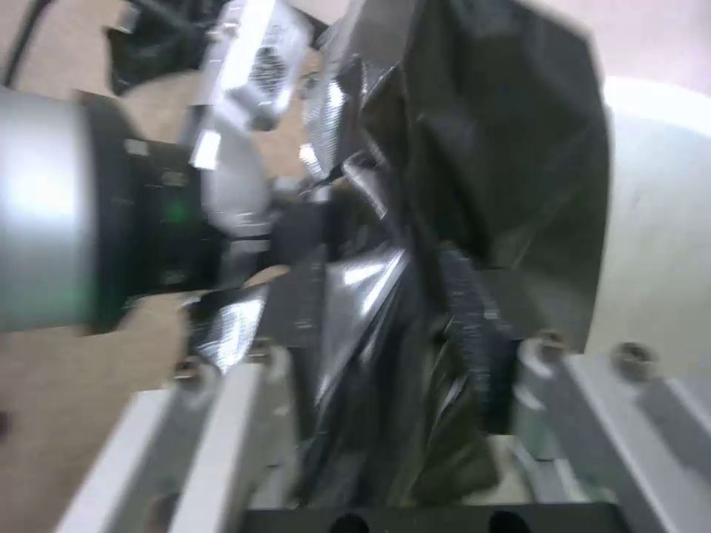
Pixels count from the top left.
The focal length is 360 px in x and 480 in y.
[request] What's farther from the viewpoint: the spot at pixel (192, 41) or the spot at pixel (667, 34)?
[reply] The spot at pixel (192, 41).
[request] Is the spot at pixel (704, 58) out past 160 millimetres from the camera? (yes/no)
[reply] Yes.
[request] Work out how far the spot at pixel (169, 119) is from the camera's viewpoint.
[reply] 685 millimetres.
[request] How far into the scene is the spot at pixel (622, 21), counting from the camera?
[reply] 399 millimetres.
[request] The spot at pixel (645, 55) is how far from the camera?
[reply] 402 millimetres.
